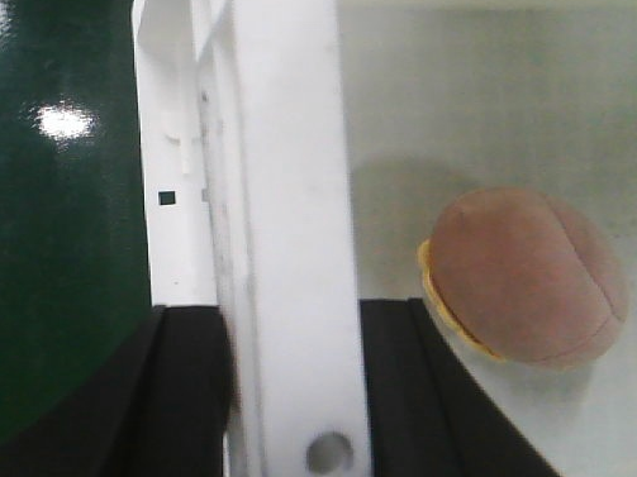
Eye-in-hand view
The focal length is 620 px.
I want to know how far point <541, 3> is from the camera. 35.2 cm
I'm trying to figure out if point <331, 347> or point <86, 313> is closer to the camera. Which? point <331, 347>
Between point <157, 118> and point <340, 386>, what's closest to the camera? point <340, 386>
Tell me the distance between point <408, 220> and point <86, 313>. 16.9 cm
